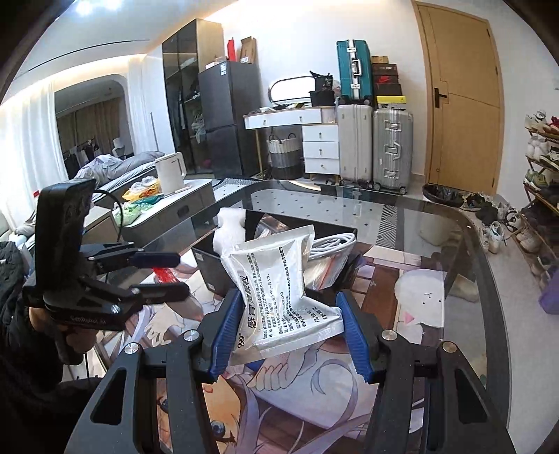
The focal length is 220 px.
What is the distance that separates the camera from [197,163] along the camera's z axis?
272.4cm

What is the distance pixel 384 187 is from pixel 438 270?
5.539 feet

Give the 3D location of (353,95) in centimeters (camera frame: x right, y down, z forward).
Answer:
(54.7, -126.0, 147.9)

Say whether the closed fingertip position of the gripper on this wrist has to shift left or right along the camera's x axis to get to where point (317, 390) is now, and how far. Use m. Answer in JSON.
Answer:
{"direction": "right", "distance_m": 0.024}

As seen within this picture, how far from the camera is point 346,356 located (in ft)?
0.643

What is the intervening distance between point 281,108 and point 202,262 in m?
2.108

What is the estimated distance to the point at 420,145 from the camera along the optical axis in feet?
5.789

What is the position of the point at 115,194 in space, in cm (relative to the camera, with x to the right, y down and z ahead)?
(-146.8, -40.1, 132.6)

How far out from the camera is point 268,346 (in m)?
0.103

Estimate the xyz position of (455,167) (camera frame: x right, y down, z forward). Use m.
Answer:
(1.763, -0.790, 1.680)

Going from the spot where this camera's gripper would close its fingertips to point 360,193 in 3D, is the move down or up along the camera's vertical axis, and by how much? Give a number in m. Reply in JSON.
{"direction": "up", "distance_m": 0.176}

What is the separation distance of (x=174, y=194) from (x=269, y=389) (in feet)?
3.823

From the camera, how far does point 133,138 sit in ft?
8.483

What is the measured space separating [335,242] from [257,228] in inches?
5.24

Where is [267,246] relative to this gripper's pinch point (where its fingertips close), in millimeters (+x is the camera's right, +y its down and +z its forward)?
(-16, -33, 12)

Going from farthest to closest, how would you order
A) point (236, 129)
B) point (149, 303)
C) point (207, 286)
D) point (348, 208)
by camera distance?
point (236, 129), point (348, 208), point (207, 286), point (149, 303)

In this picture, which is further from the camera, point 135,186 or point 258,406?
point 135,186

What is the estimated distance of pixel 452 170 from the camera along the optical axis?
1715 millimetres

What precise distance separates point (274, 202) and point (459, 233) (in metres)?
0.484

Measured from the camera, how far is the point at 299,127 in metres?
2.209

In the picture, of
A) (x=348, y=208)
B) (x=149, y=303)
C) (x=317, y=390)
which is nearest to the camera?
(x=149, y=303)

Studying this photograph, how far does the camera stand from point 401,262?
1.023 ft

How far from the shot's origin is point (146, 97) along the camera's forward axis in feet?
7.628

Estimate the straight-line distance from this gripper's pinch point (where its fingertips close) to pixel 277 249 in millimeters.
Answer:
34

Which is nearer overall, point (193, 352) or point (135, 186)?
point (193, 352)

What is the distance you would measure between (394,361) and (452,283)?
0.951 ft

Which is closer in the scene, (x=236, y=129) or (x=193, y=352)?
(x=193, y=352)
